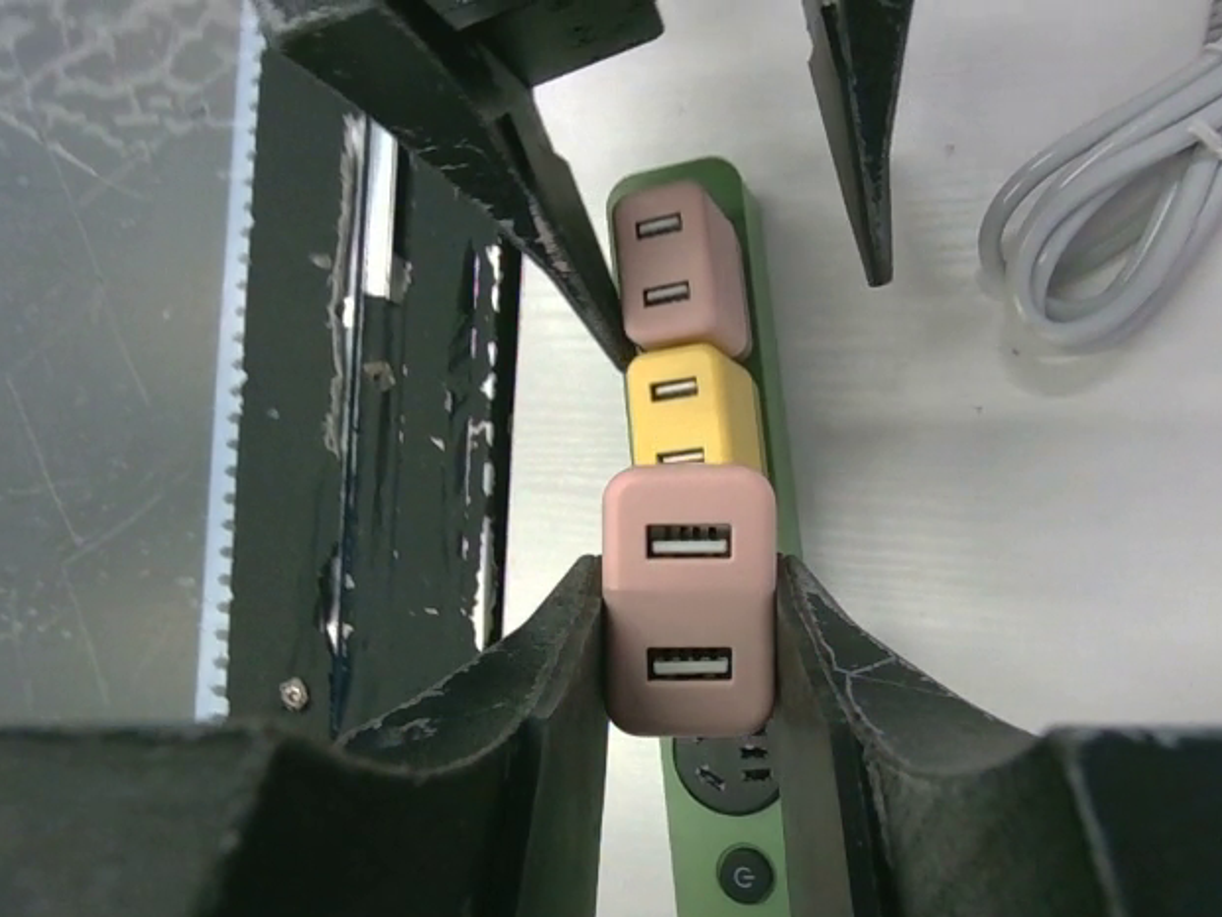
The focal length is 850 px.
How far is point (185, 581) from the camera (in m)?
0.34
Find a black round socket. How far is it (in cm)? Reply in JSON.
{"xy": [725, 768], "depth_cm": 24.9}
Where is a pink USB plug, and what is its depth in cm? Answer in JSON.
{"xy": [689, 512], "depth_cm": 12.3}
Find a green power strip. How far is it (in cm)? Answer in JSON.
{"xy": [695, 864], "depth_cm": 25.1}
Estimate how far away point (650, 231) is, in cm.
21.8
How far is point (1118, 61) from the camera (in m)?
0.26
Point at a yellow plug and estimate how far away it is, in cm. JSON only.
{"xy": [695, 414], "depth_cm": 21.1}
